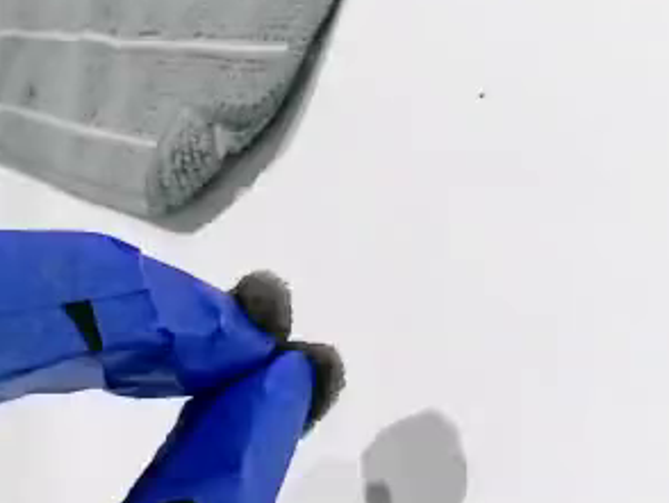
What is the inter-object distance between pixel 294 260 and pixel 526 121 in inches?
2.29

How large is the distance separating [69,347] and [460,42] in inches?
4.21

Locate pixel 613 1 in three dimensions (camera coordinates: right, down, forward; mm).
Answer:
(43, -38, 156)

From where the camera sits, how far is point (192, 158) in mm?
230

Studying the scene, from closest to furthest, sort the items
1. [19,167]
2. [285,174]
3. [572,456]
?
1. [572,456]
2. [285,174]
3. [19,167]

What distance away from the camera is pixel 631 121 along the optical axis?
0.15 m

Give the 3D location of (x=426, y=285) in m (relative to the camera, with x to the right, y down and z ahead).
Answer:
(0.015, 0.006, 0.170)

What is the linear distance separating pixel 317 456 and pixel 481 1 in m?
0.09

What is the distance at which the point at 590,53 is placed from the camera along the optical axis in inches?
6.16

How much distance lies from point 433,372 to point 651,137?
50 millimetres

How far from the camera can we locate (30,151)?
32.2cm

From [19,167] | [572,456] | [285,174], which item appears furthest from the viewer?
[19,167]

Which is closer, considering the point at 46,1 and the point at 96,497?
the point at 96,497

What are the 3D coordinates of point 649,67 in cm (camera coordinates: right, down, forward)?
(4.6, -2.7, 14.7)

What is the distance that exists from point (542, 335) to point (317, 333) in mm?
53

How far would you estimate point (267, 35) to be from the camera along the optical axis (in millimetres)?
228

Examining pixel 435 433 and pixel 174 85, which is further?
pixel 174 85

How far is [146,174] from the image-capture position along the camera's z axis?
0.820 feet

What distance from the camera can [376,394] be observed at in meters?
0.17

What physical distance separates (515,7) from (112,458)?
0.13 meters

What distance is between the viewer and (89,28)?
311 mm

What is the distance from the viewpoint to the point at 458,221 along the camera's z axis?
0.553 ft
